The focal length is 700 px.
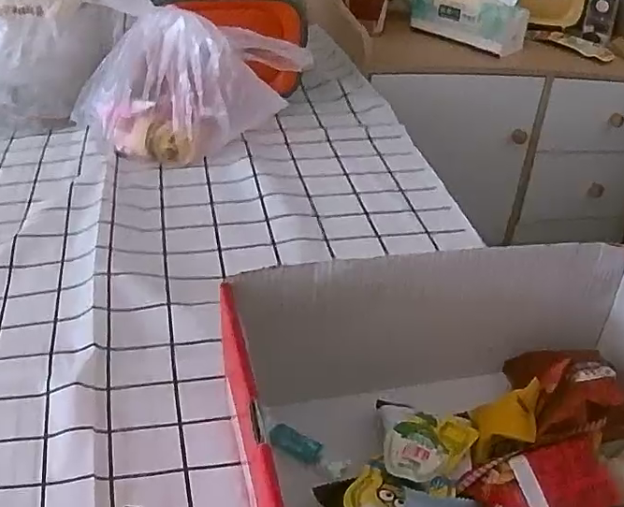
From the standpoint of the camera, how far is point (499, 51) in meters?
0.997

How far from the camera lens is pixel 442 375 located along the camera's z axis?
47.2cm

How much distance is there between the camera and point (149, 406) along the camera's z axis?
44.9cm

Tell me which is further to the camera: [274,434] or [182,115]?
[182,115]

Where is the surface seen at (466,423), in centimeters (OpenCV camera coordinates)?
(9.6, 10.5, 42.0)

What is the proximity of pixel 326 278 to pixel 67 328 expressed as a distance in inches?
8.60

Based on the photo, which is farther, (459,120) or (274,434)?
(459,120)

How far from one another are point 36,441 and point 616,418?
37.0cm

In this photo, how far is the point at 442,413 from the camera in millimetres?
452

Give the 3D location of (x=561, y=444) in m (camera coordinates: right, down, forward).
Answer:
(0.140, 0.106, 0.364)

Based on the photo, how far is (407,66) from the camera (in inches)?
36.94

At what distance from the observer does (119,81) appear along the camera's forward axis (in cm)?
70.0

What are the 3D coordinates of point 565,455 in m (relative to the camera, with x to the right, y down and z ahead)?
(0.140, 0.110, 0.358)

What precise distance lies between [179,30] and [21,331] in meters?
0.330

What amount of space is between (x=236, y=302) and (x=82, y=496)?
149 millimetres

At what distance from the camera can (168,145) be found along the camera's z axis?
0.699 m

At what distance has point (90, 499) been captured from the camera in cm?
38.1

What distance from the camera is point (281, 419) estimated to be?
0.441m

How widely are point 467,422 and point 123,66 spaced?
19.60 inches

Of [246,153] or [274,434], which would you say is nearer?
[274,434]

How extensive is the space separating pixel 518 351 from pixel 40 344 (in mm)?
348

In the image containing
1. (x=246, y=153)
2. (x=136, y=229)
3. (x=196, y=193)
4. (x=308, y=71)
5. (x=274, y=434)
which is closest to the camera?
(x=274, y=434)

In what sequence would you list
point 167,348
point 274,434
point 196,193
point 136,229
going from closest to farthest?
point 274,434
point 167,348
point 136,229
point 196,193
